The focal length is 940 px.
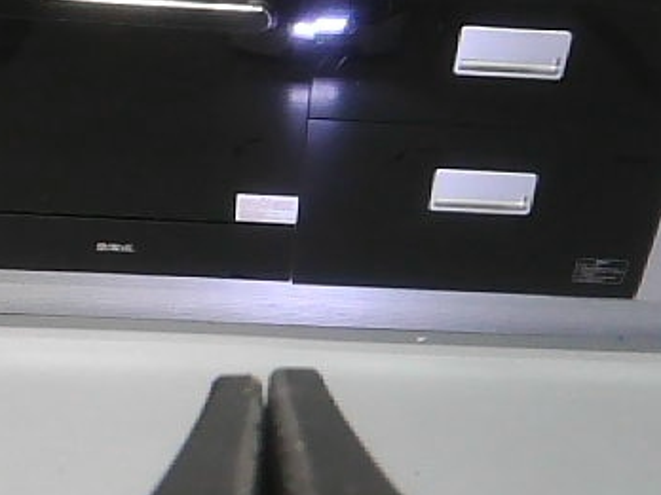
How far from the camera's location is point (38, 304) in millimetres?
1560

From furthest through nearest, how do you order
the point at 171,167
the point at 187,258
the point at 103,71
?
the point at 187,258, the point at 171,167, the point at 103,71

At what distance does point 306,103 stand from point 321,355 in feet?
1.433

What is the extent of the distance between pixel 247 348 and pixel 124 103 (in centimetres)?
46.5

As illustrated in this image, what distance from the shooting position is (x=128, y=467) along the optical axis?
4.323 feet

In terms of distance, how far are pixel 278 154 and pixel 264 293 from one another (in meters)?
0.266

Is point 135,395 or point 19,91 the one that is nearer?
point 19,91

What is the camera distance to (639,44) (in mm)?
1390

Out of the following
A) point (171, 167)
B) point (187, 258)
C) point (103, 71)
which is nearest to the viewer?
point (103, 71)

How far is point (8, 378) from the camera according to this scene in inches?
56.98

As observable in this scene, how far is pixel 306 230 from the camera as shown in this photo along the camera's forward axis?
1521 millimetres

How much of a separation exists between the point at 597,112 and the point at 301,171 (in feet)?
1.484

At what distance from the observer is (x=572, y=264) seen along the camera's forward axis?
1.601m

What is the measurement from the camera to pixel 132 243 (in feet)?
4.936

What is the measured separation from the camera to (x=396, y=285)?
1.600 m

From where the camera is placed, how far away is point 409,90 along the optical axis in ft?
4.588

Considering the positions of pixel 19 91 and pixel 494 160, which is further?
pixel 494 160

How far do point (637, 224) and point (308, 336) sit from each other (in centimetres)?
56.3

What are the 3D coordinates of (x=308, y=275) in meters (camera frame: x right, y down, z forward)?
(-0.037, 0.048, 1.572)

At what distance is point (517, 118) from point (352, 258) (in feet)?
1.138

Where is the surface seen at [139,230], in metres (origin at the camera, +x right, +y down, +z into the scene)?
(-0.305, -0.026, 1.491)

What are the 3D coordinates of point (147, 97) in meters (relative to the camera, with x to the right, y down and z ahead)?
(-0.269, -0.220, 1.364)

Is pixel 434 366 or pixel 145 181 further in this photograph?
pixel 434 366
